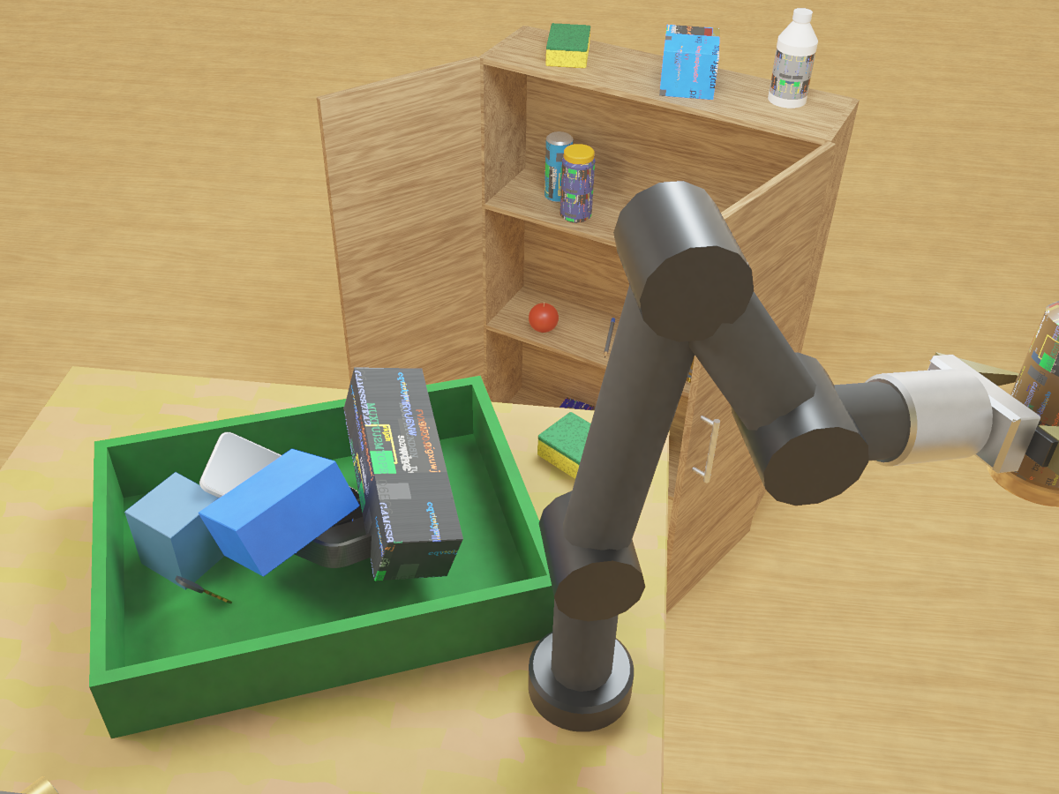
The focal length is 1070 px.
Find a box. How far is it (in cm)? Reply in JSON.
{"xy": [401, 475], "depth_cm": 98.7}
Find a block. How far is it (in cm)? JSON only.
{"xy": [174, 530], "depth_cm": 98.5}
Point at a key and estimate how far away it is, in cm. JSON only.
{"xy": [199, 588], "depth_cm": 98.7}
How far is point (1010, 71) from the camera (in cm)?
422.0
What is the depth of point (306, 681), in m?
0.934
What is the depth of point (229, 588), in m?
1.029
